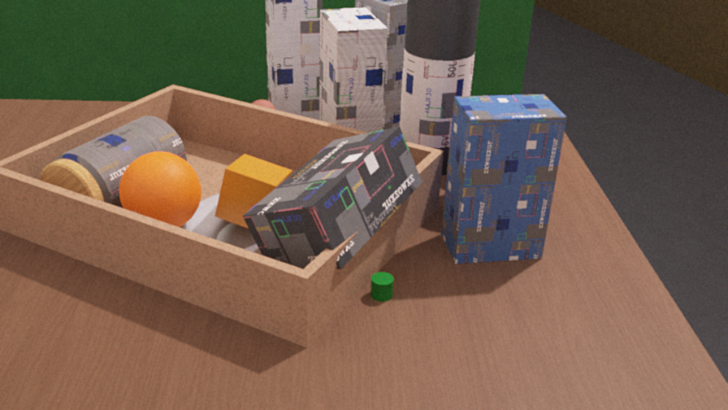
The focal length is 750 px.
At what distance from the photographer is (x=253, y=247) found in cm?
80.2

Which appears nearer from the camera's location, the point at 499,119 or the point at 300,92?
the point at 499,119

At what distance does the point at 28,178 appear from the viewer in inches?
30.62

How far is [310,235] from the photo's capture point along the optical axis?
681 millimetres

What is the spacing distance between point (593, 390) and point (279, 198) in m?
0.331

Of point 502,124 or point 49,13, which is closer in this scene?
point 502,124

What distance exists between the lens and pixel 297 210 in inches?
26.50

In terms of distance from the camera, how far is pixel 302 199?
68.9 cm

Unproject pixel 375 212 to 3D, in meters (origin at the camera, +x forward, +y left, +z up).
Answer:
(0.733, -0.011, -0.008)

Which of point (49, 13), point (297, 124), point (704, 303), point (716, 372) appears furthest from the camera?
point (704, 303)

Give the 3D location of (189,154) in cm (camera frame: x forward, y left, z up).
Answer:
(100.6, 23.3, 6.8)

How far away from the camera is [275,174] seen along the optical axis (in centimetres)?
81.7

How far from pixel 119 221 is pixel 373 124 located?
1.292 feet

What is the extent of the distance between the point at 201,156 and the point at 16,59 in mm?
590

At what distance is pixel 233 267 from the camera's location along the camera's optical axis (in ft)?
2.215

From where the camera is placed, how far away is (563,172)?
100.1 cm

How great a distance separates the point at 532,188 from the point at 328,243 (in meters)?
0.230
